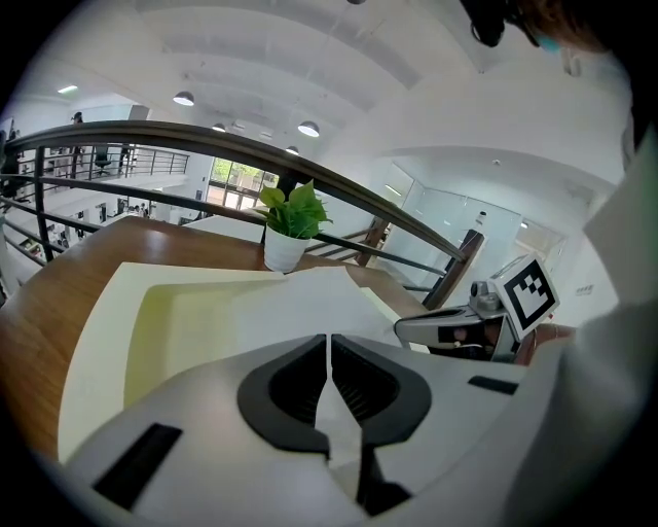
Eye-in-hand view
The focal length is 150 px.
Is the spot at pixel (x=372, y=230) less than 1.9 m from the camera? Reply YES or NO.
NO
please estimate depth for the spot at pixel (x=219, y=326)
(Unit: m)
The depth is 0.173 m.
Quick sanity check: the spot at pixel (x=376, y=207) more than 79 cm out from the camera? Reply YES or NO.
NO
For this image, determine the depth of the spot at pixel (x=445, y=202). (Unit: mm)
Approximately 3060 mm.
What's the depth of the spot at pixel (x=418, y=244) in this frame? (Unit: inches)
It's about 134.3 in away.
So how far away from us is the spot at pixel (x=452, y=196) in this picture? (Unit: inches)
Its depth is about 114.6 in.
